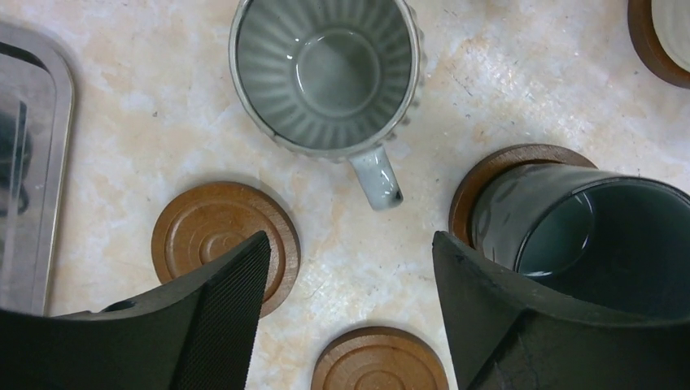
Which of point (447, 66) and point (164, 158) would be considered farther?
point (164, 158)

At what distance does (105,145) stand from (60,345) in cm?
26.1

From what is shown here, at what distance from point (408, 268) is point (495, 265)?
6.29 inches

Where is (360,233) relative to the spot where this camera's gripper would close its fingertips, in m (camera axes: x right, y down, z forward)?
(0.007, 0.009, 0.110)

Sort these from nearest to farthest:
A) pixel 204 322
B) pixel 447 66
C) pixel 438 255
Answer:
pixel 204 322 < pixel 438 255 < pixel 447 66

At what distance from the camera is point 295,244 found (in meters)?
0.254

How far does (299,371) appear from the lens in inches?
11.27

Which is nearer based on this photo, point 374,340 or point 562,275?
point 562,275

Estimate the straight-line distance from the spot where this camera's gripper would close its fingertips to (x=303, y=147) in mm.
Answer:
50

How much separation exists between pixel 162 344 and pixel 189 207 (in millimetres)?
203

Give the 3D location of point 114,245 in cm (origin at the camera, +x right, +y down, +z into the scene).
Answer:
(-18.6, 4.0, 27.3)

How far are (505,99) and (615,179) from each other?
0.345ft

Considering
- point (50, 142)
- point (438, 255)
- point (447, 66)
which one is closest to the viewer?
point (438, 255)

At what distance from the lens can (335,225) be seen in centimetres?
25.9

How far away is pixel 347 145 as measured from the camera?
16.9cm

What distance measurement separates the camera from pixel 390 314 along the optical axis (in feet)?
0.889

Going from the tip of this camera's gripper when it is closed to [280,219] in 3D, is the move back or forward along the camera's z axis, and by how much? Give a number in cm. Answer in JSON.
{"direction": "forward", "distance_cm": 10.1}

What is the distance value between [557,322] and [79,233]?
0.327 m

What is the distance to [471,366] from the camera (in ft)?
0.336

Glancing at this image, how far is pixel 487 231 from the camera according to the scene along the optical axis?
0.640 ft

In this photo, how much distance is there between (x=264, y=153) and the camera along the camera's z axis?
0.824 feet

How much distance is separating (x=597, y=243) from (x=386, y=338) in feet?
0.520

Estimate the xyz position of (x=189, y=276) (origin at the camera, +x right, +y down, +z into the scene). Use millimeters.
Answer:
(-44, 22, 96)

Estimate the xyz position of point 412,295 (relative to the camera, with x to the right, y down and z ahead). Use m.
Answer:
(0.046, 0.076, 0.267)

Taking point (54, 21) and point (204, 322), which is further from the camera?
point (54, 21)

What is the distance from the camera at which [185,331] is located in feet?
0.239

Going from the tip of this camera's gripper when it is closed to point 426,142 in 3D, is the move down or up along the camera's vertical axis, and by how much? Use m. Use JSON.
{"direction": "up", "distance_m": 0.056}
